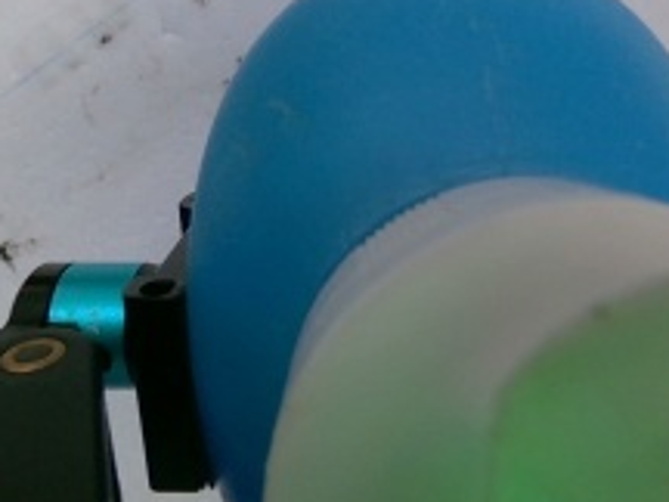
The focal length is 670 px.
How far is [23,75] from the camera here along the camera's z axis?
21.2cm

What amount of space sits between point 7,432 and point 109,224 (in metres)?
0.152

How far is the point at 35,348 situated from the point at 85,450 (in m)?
0.022

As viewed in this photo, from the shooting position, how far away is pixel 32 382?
0.278 ft

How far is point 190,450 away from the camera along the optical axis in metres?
0.107

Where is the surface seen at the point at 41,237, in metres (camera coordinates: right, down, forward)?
(-0.094, -0.005, 0.222)

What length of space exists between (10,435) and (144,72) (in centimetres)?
15.7

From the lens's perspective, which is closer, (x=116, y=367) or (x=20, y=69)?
(x=116, y=367)

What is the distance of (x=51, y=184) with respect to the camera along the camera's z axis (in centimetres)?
21.9

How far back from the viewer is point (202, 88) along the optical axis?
0.213 metres

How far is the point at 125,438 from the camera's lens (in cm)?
23.5

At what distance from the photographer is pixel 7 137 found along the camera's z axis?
0.216 metres

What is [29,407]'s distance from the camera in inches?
3.17

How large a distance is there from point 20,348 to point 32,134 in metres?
0.145

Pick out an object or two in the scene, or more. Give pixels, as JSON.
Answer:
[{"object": "white cap", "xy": [586, 413]}]

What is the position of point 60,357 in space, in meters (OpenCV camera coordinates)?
(-0.035, 0.014, 0.089)
